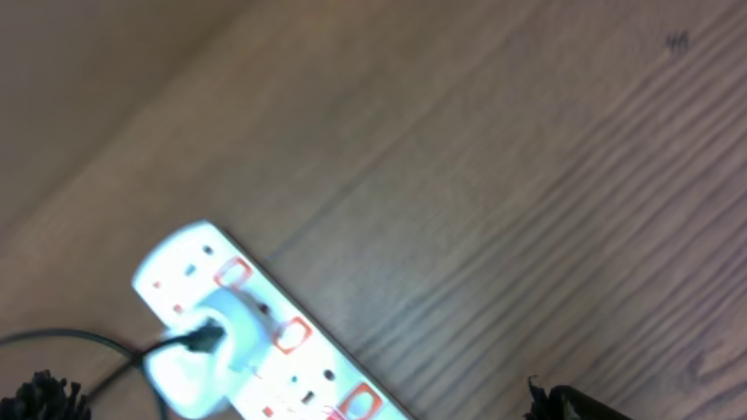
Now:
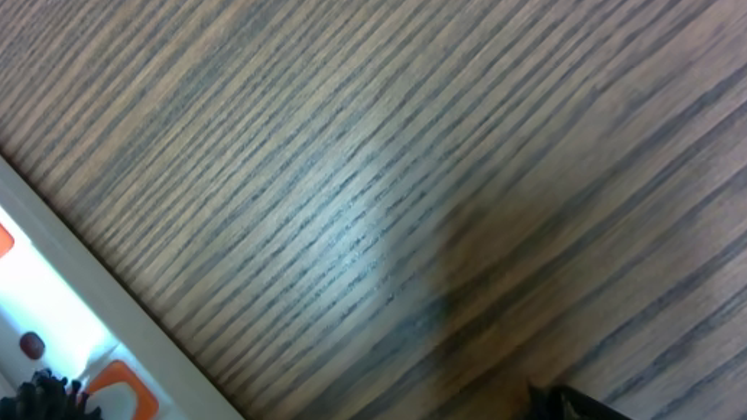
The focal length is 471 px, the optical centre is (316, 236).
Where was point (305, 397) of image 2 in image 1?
[368, 337]
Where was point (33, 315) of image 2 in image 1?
[264, 298]
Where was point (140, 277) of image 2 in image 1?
[296, 290]
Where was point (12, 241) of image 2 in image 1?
[252, 271]
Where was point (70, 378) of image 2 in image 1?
[279, 322]
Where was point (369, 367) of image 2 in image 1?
[394, 323]
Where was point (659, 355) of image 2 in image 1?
[503, 315]
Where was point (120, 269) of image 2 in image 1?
[287, 287]
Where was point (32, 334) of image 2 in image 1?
[264, 305]
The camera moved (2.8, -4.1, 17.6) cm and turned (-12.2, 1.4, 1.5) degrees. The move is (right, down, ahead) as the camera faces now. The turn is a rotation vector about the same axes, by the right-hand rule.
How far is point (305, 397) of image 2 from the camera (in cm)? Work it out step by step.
In image 1: (368, 337)
Lens distortion: small
With the camera's turn undone = (368, 337) rotated by (12.2, -1.4, -1.5) degrees = (357, 234)
Parallax in y = 234 − 397 = -163 px
Pixels from centre = 234 − 236 = -2 px
Depth = (focal length × move down − pixels from centre × move ahead) / parallax = (471 × (-4.1) − (-2) × 17.6) / (-163) = (-1931.1 − (-35.2)) / (-163) = -1895.9 / (-163) = 11.6 cm
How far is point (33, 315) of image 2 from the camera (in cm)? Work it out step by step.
In image 1: (264, 298)
Lens distortion: small
With the camera's turn undone = (264, 298) rotated by (12.2, -1.4, -1.5) degrees = (253, 199)
Parallax in x = 253 − 33 = 220 px
Pixels from centre = 253 − 316 = -63 px
Depth = (focal length × move right − pixels from centre × move ahead) / parallax = (471 × 2.8 − (-63) × 17.6) / 220 = (1318.8 − (-1108.8)) / 220 = 2427.6 / 220 = 11.0 cm
